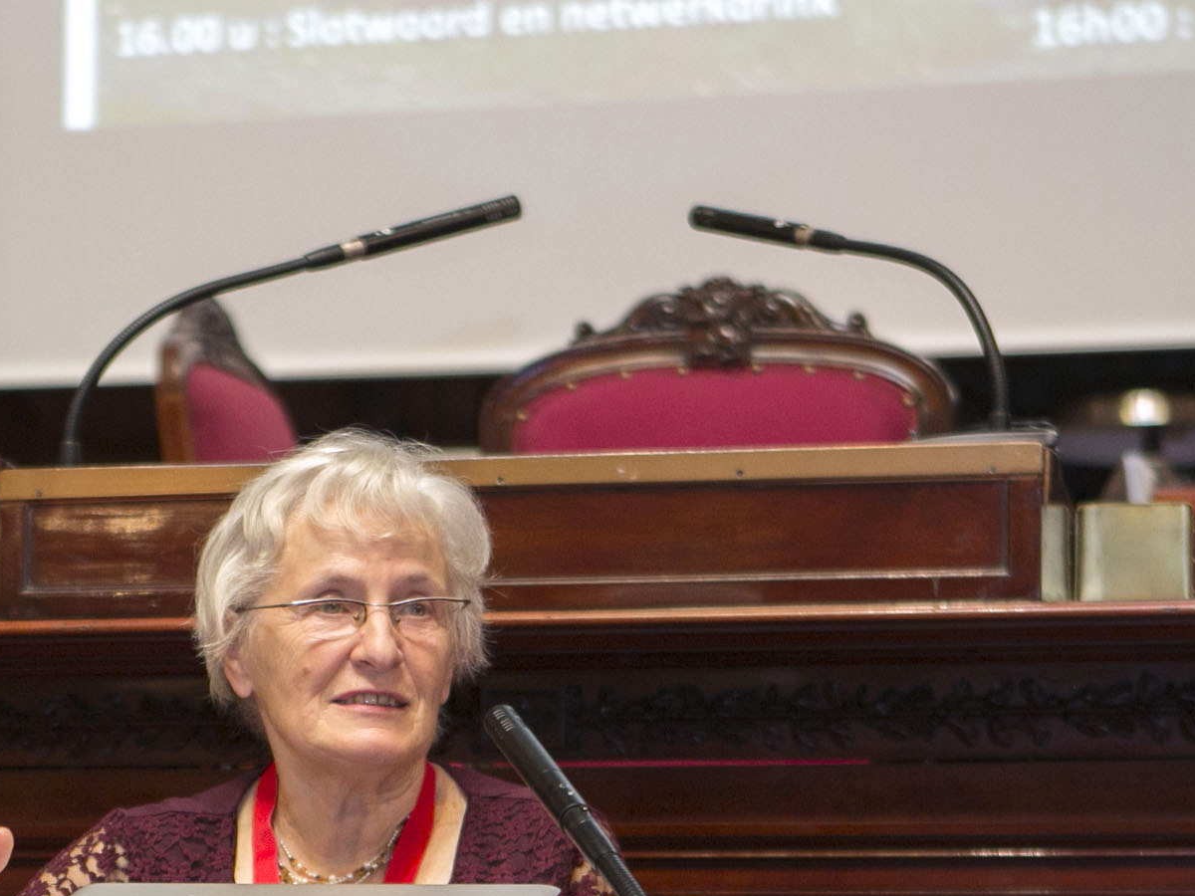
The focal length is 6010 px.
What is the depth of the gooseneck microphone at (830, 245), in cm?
526.5
